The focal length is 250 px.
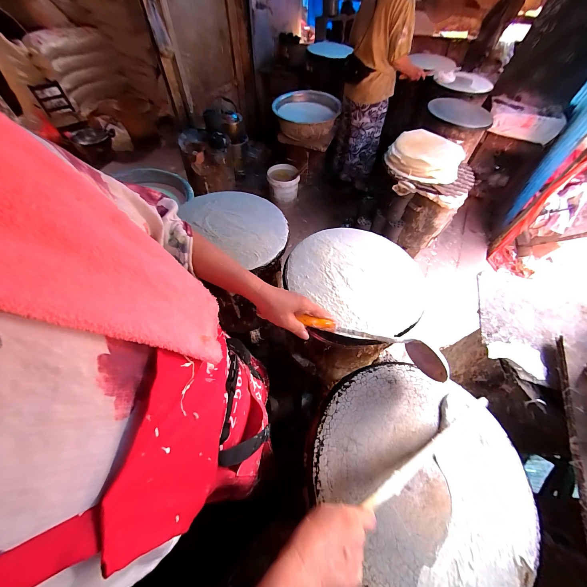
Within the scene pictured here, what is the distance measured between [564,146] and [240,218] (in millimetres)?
2416

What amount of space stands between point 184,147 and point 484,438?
2.390m

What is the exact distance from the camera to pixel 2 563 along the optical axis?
0.122 metres

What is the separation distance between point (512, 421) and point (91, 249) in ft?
2.859

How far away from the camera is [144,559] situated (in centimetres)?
27.1

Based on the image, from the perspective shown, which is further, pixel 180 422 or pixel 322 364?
pixel 322 364

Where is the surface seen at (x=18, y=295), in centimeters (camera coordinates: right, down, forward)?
(-14.9, 0.1, 13.4)

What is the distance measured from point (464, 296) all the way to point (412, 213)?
0.813 m

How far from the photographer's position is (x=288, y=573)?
277 millimetres

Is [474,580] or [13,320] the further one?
[474,580]

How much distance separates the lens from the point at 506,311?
2.114 feet

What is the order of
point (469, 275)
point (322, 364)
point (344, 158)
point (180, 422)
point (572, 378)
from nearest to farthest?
point (180, 422) → point (572, 378) → point (322, 364) → point (469, 275) → point (344, 158)

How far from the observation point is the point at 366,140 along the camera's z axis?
6.679ft

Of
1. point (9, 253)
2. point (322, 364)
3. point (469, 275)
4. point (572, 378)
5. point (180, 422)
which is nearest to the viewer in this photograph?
point (9, 253)

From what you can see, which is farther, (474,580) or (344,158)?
(344,158)

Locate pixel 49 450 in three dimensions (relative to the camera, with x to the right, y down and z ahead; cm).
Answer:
(-13.6, 8.7, 13.8)

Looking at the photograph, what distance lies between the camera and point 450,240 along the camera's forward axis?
6.939 feet

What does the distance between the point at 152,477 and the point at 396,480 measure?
358 millimetres

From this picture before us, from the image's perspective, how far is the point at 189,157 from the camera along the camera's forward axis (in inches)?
74.47

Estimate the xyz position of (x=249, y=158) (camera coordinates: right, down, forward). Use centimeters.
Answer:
(-41.7, -128.6, 235.8)

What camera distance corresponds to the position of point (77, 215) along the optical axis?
17.2 centimetres

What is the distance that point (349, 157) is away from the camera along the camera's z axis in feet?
7.049

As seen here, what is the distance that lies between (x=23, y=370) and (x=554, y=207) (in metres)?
2.922
